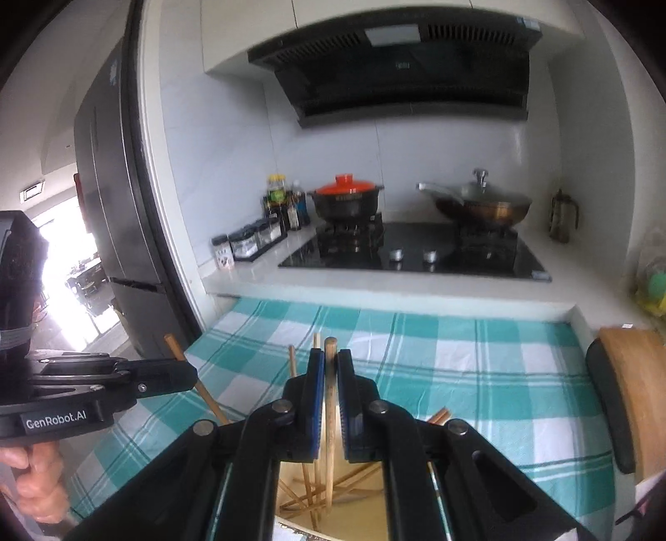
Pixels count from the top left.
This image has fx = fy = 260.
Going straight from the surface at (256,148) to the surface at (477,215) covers 882 mm.
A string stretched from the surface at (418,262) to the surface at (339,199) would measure 291 mm.
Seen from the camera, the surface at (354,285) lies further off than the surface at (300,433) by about 516 mm.
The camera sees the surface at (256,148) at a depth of 936 mm.
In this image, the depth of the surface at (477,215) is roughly 548 mm.
